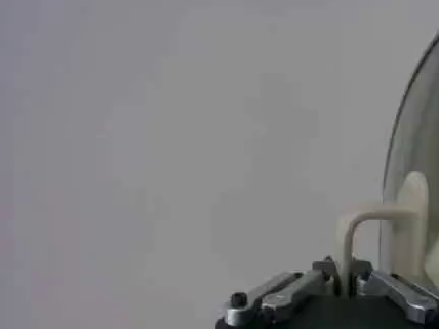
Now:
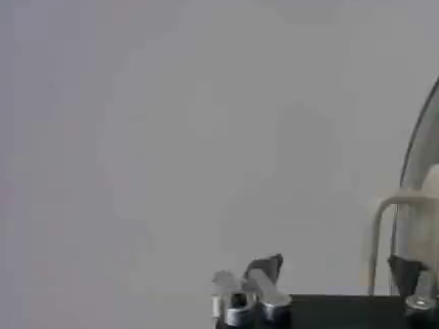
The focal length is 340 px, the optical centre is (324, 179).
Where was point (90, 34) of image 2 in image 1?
[54, 25]
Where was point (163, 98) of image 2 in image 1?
[144, 90]
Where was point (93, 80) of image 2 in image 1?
[66, 77]
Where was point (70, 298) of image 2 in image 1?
[77, 306]
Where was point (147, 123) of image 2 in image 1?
[130, 119]
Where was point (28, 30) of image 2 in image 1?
out of view
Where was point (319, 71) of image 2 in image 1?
[310, 43]
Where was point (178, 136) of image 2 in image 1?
[165, 130]
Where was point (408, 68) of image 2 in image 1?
[410, 30]
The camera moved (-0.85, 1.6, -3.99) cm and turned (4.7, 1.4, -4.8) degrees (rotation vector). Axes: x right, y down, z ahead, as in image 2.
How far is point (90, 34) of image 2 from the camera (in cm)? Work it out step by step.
Same point in image 1: (54, 25)
Lens distortion: small
Without the rotation = (54, 25) rotated by (-4.7, -1.4, 4.8) degrees = (63, 33)
Parallax in x = 63 - 90 = -27 px
Pixels from centre = 63 - 324 = -261 px
Depth = (focal length * move right - pixels from centre * move ahead) / parallax = (340 * (-0.85) - (-261) * (-3.99)) / (-27) = (-289 - 1041.39) / (-27) = -1330.39 / (-27) = 49.3 cm
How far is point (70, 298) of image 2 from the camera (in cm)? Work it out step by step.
Same point in image 1: (77, 306)
Lens distortion: small
Without the rotation = (77, 306) rotated by (-4.7, -1.4, 4.8) degrees = (44, 319)
Parallax in x = 44 - 70 = -26 px
Pixels from centre = 44 - 324 = -280 px
Depth = (focal length * move right - pixels from centre * move ahead) / parallax = (340 * (-0.85) - (-280) * (-3.99)) / (-26) = (-289 - 1117.2) / (-26) = -1406.2 / (-26) = 54.1 cm
